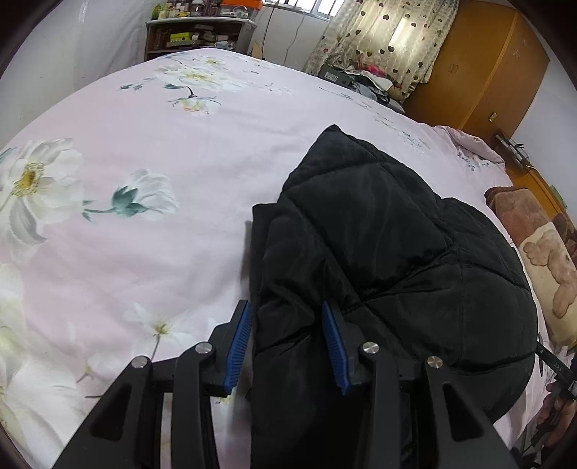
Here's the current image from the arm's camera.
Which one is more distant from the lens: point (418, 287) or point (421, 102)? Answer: point (421, 102)
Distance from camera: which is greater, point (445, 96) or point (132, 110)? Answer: point (445, 96)
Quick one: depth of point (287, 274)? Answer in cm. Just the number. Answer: 10.8
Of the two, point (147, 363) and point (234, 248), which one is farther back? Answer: point (234, 248)
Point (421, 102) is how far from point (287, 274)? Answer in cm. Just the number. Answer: 198.5
